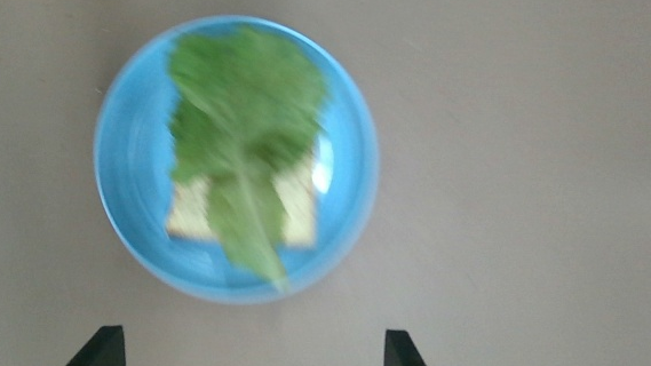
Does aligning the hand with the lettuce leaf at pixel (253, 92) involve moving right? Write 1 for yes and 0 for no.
0
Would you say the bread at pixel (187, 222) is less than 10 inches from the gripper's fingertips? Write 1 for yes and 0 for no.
1
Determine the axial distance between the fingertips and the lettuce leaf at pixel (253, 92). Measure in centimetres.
roughly 15 centimetres
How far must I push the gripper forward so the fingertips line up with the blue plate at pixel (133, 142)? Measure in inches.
roughly 7 inches
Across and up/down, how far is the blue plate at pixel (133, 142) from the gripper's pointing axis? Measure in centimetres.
left 10 centimetres and up 7 centimetres
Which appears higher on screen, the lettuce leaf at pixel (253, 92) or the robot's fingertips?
the lettuce leaf at pixel (253, 92)
